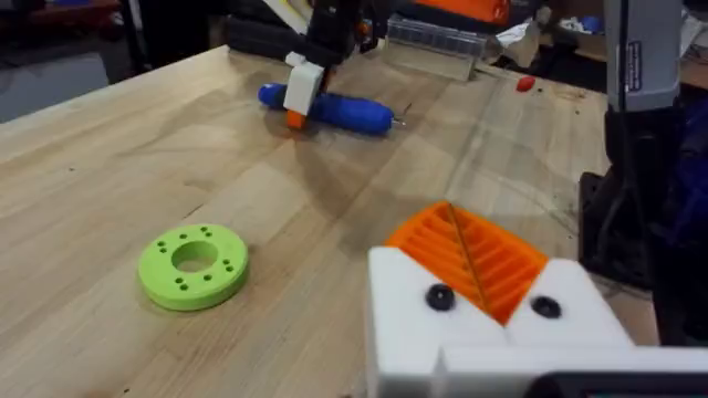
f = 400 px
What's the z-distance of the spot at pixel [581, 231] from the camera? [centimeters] About 46.0 cm.
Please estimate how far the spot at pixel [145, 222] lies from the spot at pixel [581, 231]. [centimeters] Roughly 47.2 cm in a straight line.
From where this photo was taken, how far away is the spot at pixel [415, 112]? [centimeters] I'd estimate 67.9 cm.
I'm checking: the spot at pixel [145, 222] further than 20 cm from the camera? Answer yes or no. Yes
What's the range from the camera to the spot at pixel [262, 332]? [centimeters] I'd say 32.1 cm.
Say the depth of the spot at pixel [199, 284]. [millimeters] Depth: 326 mm.
